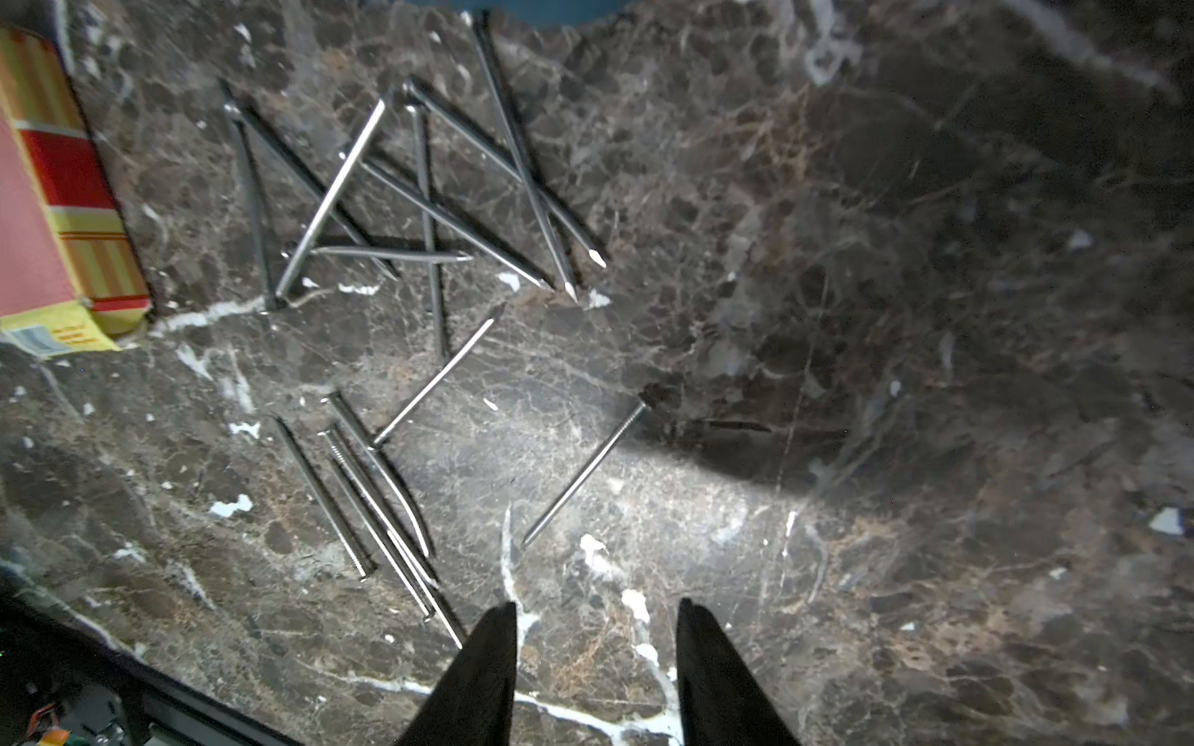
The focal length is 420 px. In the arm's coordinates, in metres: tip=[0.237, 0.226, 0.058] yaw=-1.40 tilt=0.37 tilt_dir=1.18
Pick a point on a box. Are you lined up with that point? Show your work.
Box: pixel (101, 291)
Going straight down, the gripper lands at: (639, 509)
Gap right in the image ≈ -0.210 m
Gap up in the image ≈ 0.063 m
Image right, in the arm's axes = (cos(yaw), sin(yaw)) = (cos(-1.40), sin(-1.40)) = (0.170, -0.985)
Image up, in the arm's axes = (-sin(yaw), cos(yaw)) = (0.985, 0.170)
Move = gap right · image right + gap up · image up = -0.210 · (0.170, -0.985) + 0.063 · (0.985, 0.170) = (0.026, 0.218) m
Target = tip + move = (0.237, 0.226) + (0.026, 0.218) = (0.263, 0.444) m
Distance to move = √(0.026² + 0.218²) = 0.220 m
Lined up (within 0.02 m)? 0.220 ≥ 0.02, so no
